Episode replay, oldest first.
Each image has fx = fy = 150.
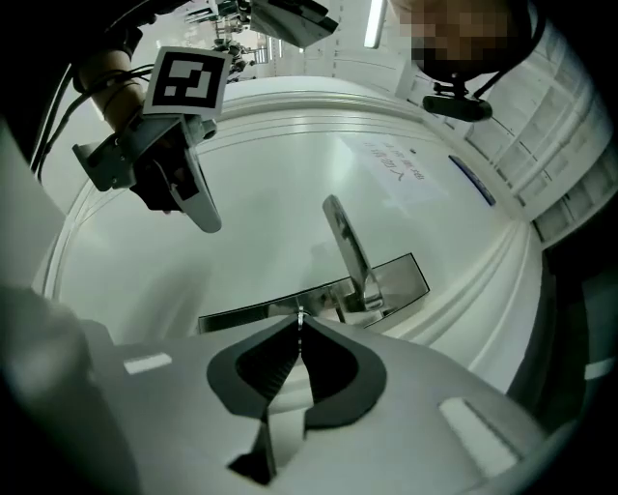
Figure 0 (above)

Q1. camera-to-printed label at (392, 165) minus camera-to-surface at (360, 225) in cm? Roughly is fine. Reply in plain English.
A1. From the camera, the printed label at (392, 165) is more distant than the surface at (360, 225) by 9 centimetres.

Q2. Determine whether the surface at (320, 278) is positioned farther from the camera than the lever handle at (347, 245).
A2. Yep.

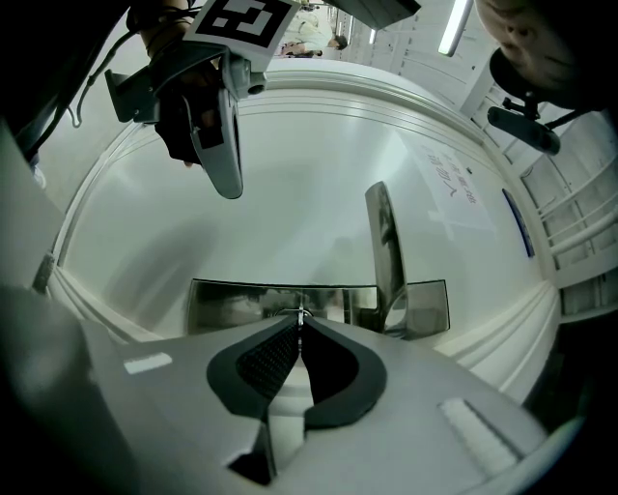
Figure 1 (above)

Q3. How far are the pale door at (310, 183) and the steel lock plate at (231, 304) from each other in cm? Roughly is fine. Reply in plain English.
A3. Straight-line distance, the pale door at (310, 183) to the steel lock plate at (231, 304): 19 centimetres.

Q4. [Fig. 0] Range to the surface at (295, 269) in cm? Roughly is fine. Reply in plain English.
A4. The scene depth at the surface at (295, 269) is 20 centimetres.

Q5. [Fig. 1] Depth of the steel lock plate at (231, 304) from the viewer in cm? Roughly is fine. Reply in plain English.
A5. Measured from the camera, the steel lock plate at (231, 304) is 14 centimetres away.

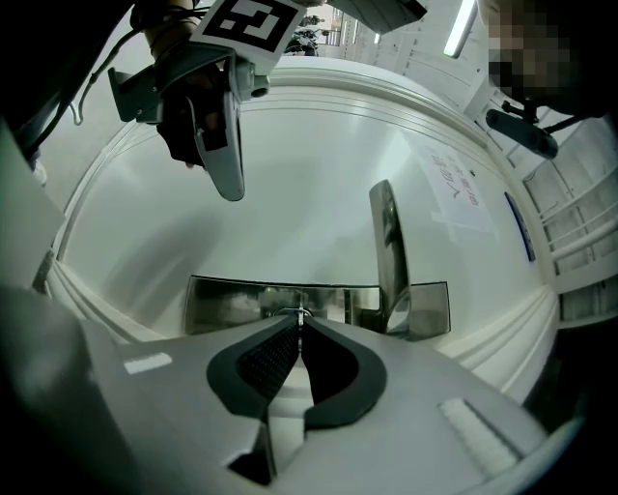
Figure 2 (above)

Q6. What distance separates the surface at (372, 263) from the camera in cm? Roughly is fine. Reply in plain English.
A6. The estimated depth of the surface at (372, 263) from the camera is 16 centimetres.

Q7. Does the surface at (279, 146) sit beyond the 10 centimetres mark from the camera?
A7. Yep.

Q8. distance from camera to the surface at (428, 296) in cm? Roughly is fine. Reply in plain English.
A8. From the viewpoint of this photo, the surface at (428, 296) is 15 centimetres away.

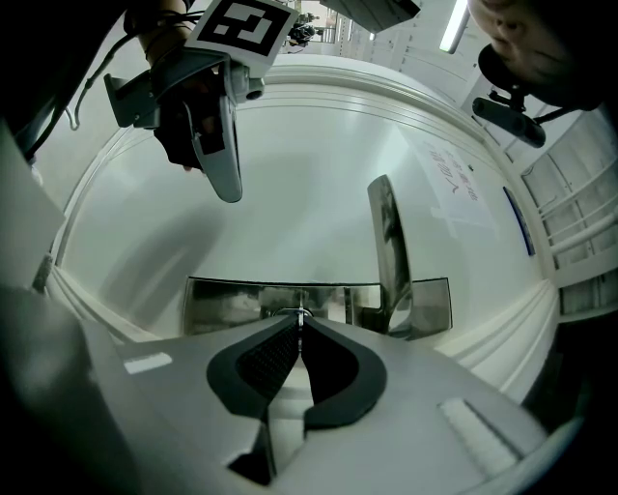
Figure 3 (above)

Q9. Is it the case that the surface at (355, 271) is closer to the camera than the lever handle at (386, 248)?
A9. Nope.

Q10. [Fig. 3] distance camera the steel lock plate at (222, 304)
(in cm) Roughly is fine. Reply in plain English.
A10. Relative to the camera, the steel lock plate at (222, 304) sits at a depth of 13 centimetres.

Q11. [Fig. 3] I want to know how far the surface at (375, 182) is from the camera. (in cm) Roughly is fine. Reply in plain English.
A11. Measured from the camera, the surface at (375, 182) is 12 centimetres away.

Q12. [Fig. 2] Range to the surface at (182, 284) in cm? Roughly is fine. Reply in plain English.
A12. The distance between the camera and the surface at (182, 284) comes out to 14 centimetres.

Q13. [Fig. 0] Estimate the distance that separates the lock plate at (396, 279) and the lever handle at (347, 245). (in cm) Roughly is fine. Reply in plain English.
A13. Straight-line distance, the lock plate at (396, 279) to the lever handle at (347, 245): 11 centimetres.

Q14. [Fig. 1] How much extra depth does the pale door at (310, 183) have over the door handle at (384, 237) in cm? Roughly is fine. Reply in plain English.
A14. With the door handle at (384, 237) set to zero depth, the pale door at (310, 183) sits at 10 centimetres.

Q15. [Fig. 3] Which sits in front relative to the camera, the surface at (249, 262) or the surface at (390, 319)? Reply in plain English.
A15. The surface at (249, 262) and the surface at (390, 319) differ in depth, and the closer of them is the surface at (390, 319).

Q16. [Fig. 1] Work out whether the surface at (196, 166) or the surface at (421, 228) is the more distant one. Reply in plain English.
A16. Comparing the surface at (421, 228) and the surface at (196, 166), the more distant object is the surface at (196, 166).

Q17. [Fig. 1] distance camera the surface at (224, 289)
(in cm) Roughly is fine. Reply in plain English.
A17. From where the picture was taken, the surface at (224, 289) is about 15 centimetres away.

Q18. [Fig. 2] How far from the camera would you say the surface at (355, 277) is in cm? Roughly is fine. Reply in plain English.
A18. From where the picture was taken, the surface at (355, 277) is about 16 centimetres away.

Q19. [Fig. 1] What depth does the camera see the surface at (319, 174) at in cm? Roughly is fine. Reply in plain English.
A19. From the lens, the surface at (319, 174) is about 22 centimetres away.

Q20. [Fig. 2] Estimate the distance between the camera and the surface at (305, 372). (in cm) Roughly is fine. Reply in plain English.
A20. The camera sees the surface at (305, 372) at a depth of 11 centimetres.

